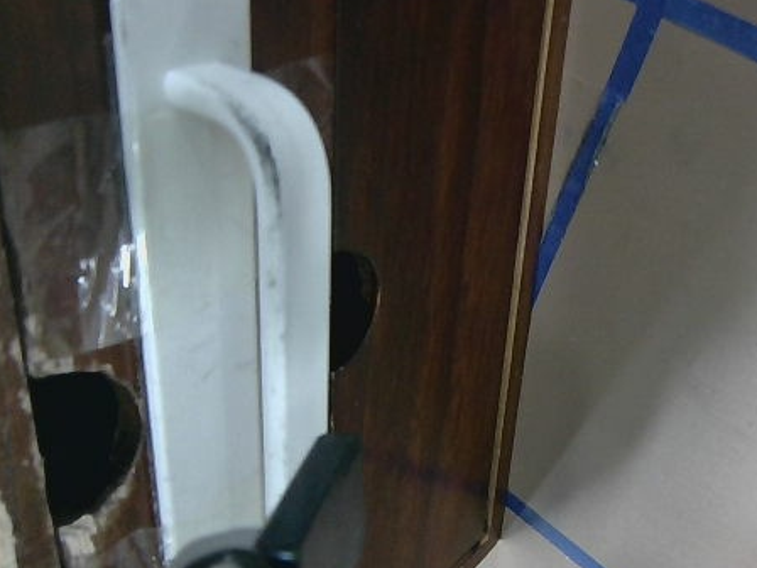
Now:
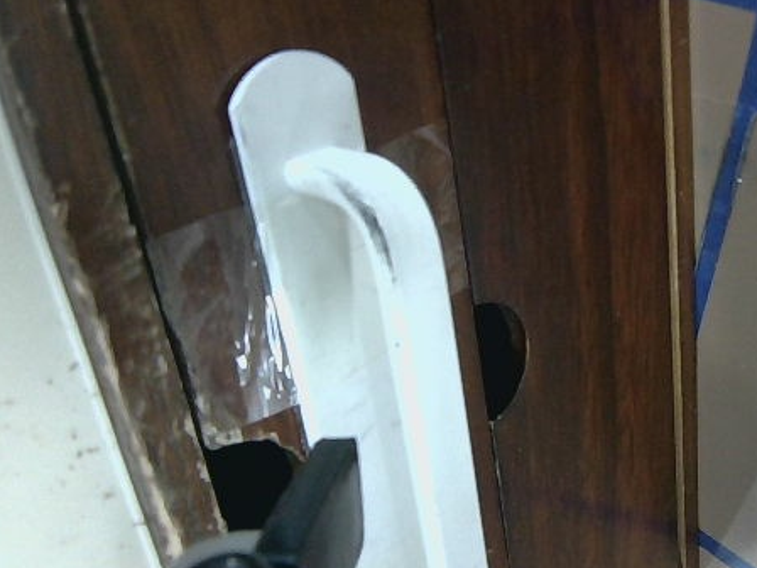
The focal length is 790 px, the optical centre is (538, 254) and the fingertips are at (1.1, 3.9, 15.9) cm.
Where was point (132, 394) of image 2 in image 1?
out of view
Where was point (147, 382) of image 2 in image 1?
out of view
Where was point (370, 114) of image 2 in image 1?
[260, 34]
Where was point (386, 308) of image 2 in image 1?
[264, 245]
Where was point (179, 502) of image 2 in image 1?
out of view
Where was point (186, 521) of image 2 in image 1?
out of view
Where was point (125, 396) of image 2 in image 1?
out of view
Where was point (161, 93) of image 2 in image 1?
out of view
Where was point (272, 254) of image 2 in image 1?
[136, 170]
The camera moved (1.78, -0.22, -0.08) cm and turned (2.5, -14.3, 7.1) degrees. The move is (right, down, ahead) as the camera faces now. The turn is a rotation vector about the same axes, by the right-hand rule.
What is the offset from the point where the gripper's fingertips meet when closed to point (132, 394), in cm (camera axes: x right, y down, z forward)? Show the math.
In image 1: out of view, so can't triangulate
Estimated depth ≈ 15.2 cm
Right of the camera = (x - centre x) * depth / focal length = (132 - 538) * 15.2 / 790 = -7.8 cm
Down from the camera = (y - centre y) * depth / focal length = (394 - 254) * 15.2 / 790 = 2.7 cm
From the fingertips = (right, down, depth) - fingertips = (-7.8, 2.7, 15.2) - (1.1, 3.9, 15.9) = (-8.9, -1.2, -0.7) cm
Between the fingers? no
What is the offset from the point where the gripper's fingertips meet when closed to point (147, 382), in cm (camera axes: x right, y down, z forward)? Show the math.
In image 1: out of view, so can't triangulate
Estimated depth ≈ 15.3 cm
Right of the camera = (x - centre x) * depth / focal length = (147 - 538) * 15.3 / 790 = -7.6 cm
Down from the camera = (y - centre y) * depth / focal length = (382 - 254) * 15.3 / 790 = 2.5 cm
From the fingertips = (right, down, depth) - fingertips = (-7.6, 2.5, 15.3) - (1.1, 3.9, 15.9) = (-8.7, -1.4, -0.6) cm
Between the fingers? no
